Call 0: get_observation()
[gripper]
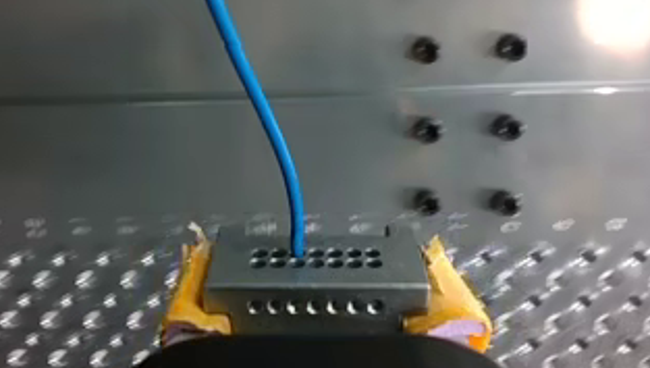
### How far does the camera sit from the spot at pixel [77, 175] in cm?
From the look of it, the spot at pixel [77, 175] is 25.8 cm from the camera.

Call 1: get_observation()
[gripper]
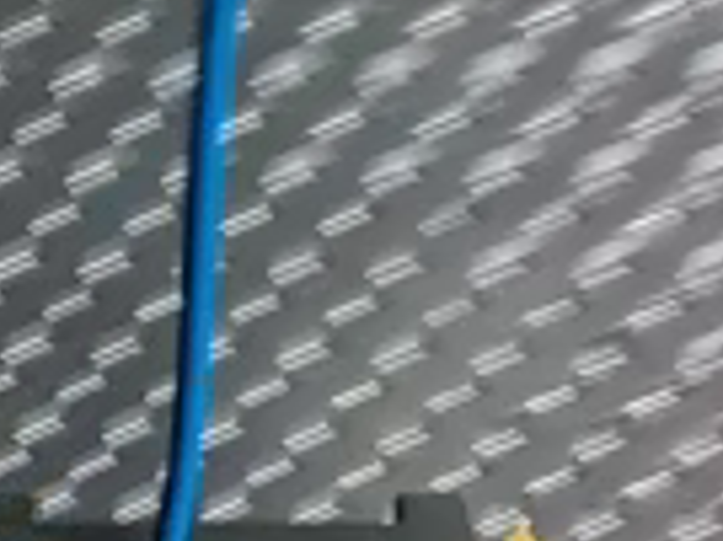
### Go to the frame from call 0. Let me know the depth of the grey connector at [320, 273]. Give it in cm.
The camera depth at the grey connector at [320, 273] is 11.7 cm.

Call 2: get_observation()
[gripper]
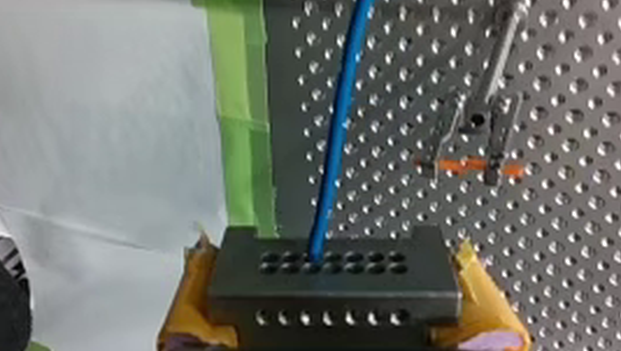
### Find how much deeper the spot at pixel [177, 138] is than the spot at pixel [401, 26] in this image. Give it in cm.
The spot at pixel [177, 138] is farther from the camera than the spot at pixel [401, 26] by 11.6 cm.

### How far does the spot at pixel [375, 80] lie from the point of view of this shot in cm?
Along the camera's viewing axis, the spot at pixel [375, 80] is 44.4 cm out.

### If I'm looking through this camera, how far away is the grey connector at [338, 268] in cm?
The grey connector at [338, 268] lies at roughly 12.1 cm from the camera.

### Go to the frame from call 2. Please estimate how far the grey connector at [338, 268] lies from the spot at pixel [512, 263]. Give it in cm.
In the real scene, the grey connector at [338, 268] and the spot at pixel [512, 263] are separated by 39.2 cm, point to point.

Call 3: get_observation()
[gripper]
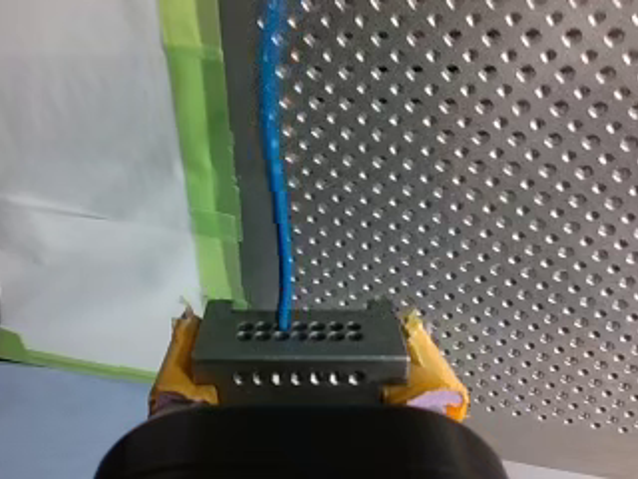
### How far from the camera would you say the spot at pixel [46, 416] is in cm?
From the viewpoint of this photo, the spot at pixel [46, 416] is 69.5 cm away.

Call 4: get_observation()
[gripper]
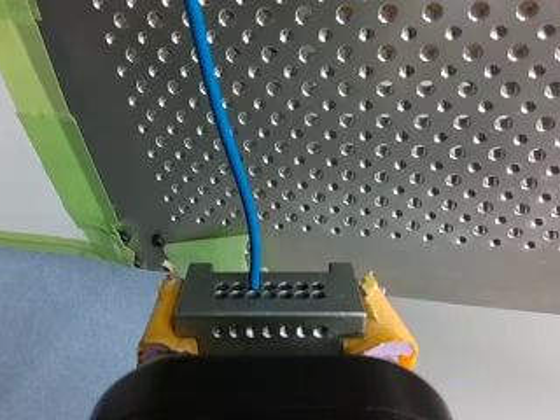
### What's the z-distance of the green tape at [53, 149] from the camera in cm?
The green tape at [53, 149] sits 36.8 cm from the camera.

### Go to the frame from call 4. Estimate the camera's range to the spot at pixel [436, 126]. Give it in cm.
From the lens, the spot at pixel [436, 126] is about 29.0 cm away.

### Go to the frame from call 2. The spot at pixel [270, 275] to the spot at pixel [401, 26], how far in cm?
The Euclidean distance from the spot at pixel [270, 275] to the spot at pixel [401, 26] measures 32.3 cm.

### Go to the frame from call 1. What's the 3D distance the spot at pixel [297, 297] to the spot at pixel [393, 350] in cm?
The actual distance between the spot at pixel [297, 297] and the spot at pixel [393, 350] is close to 2.3 cm.

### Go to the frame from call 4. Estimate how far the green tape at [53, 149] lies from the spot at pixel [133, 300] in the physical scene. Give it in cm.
From the spot at pixel [133, 300] to the green tape at [53, 149] it is 17.2 cm.

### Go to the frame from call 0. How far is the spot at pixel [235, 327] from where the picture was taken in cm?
From where the picture was taken, the spot at pixel [235, 327] is about 11.7 cm away.

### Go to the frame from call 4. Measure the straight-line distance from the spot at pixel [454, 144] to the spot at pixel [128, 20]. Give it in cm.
The Euclidean distance from the spot at pixel [454, 144] to the spot at pixel [128, 20] measures 18.9 cm.

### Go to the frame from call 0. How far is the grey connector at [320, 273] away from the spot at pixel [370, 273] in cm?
The vector from the grey connector at [320, 273] to the spot at pixel [370, 273] has a length of 0.9 cm.

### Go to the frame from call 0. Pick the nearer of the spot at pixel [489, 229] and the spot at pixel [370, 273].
Of the spot at pixel [489, 229] and the spot at pixel [370, 273], the lower depth value goes to the spot at pixel [370, 273].

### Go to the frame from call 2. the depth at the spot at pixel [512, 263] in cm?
In camera coordinates, the spot at pixel [512, 263] has a depth of 48.6 cm.

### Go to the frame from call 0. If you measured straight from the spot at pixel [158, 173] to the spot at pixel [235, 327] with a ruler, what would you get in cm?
The 3D distance between the spot at pixel [158, 173] and the spot at pixel [235, 327] comes to 15.1 cm.

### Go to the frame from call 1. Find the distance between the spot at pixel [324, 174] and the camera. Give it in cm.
The distance between the lens and the spot at pixel [324, 174] is 32.0 cm.

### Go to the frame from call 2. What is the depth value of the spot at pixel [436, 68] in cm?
The spot at pixel [436, 68] has a depth from the camera of 42.5 cm.

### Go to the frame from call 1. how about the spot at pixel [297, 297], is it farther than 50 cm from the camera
no

